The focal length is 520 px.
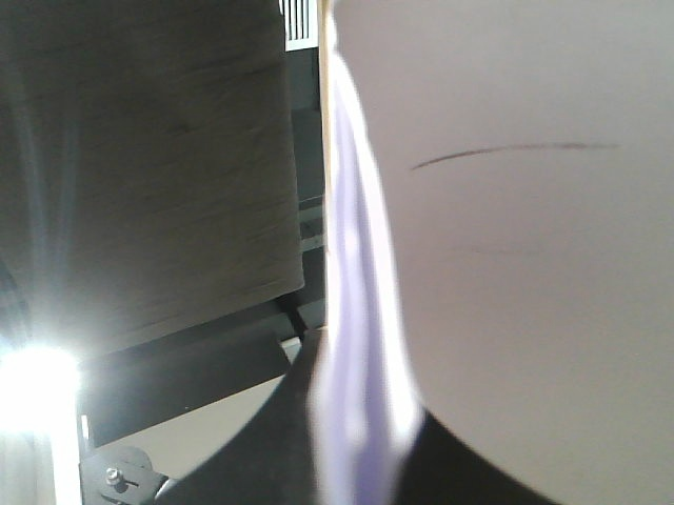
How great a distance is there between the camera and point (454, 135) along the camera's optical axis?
198 millimetres

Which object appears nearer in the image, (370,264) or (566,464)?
(370,264)

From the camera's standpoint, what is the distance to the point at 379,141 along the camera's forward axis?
19.7 centimetres

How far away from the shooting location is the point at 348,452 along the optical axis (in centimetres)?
10.2

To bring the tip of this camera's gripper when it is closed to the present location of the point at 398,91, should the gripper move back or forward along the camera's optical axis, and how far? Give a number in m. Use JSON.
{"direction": "forward", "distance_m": 0.074}

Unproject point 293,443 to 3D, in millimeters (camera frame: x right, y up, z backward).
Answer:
(-6, -29, -73)

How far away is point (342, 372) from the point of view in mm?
104

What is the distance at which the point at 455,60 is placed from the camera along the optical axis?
0.187m

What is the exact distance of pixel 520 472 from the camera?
0.220m

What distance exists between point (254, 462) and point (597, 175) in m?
0.174

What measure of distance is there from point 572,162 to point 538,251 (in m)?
0.042

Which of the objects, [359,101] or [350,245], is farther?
[359,101]

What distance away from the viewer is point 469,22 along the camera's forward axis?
0.184 metres

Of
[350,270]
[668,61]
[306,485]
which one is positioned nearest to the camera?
[306,485]

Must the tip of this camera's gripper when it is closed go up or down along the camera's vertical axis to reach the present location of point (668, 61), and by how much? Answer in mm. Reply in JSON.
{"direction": "up", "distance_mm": 87}

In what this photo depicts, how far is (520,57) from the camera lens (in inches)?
7.24

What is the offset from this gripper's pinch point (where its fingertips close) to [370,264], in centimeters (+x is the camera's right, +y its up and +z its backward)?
(1.0, 2.2, -2.4)

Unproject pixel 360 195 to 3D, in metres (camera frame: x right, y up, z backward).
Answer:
(0.007, 0.011, -0.142)

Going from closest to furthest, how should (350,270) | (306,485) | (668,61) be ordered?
1. (306,485)
2. (350,270)
3. (668,61)

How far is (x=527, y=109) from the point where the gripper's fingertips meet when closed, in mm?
124

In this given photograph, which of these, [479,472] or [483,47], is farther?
[483,47]

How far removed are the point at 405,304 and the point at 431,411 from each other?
0.067 meters

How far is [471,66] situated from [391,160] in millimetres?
43

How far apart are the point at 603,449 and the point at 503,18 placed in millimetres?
175

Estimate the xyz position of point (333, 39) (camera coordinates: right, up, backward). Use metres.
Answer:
(-0.001, 0.072, -0.194)

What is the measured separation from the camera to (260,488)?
6.1 cm
